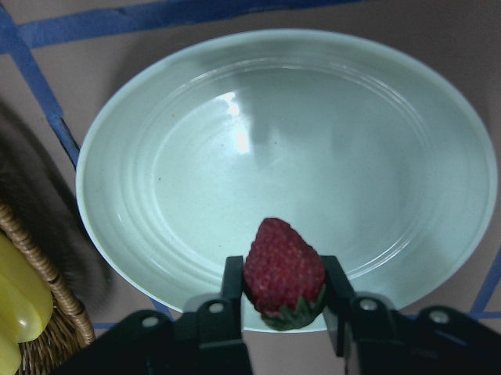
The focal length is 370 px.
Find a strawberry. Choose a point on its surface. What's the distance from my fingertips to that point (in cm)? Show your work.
Where the fingertips would meet: at (282, 275), depth ≈ 15.9 cm
Strawberry: at (284, 273), depth ≈ 12.8 cm
Forward = object depth − fingertip depth = 12.8 − 15.9 = -3.1 cm
Right of the fingertips ≈ -0.2 cm
Down from the fingertips ≈ -0.8 cm
Straight-line distance = √(forward² + right² + down²) = √((-3.1)² + (-0.2)² + (-0.8)²) = 3.2 cm
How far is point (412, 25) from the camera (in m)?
0.139
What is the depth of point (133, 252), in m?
0.210
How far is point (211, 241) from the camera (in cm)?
21.8
